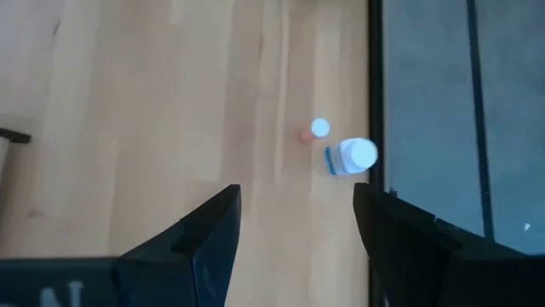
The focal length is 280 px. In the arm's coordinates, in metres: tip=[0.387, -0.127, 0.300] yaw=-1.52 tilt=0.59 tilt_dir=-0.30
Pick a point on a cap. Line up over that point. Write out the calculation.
Cap: pixel (320, 124)
Going straight down, the gripper lands at: (232, 204)
Error right in the image ≈ 0.114 m
Error up in the image ≈ 0.109 m
Image right, in the arm's axes = (cos(yaw), sin(yaw)) = (cos(-1.52), sin(-1.52)) = (0.051, -0.999)
Image up, in the arm's axes = (-sin(yaw), cos(yaw)) = (0.999, 0.051)
Move = error right × image right + error up × image up = 0.114 × (0.051, -0.999) + 0.109 × (0.999, 0.051) = (0.115, -0.108) m
New position = tip + move = (0.387, -0.127) + (0.115, -0.108) = (0.502, -0.235) m
Length of the move = √(0.115² + (-0.108)²) = 0.158 m
Lined up before moving (within 0.02 m)? 0.158 ≥ 0.02, so no
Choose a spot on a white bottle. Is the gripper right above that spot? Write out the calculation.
White bottle: pixel (351, 157)
Going straight down, the gripper lands at: (232, 204)
Error right in the image ≈ 0.148 m
Error up in the image ≈ 0.063 m
Image right, in the arm's axes = (cos(yaw), sin(yaw)) = (cos(-1.52), sin(-1.52)) = (0.051, -0.999)
Image up, in the arm's axes = (-sin(yaw), cos(yaw)) = (0.999, 0.051)
Move = error right × image right + error up × image up = 0.148 × (0.051, -0.999) + 0.063 × (0.999, 0.051) = (0.070, -0.145) m
New position = tip + move = (0.387, -0.127) + (0.070, -0.145) = (0.457, -0.272) m
Length of the move = √(0.070² + (-0.145)²) = 0.161 m
Lined up (within 0.02 m)? 0.161 ≥ 0.02, so no
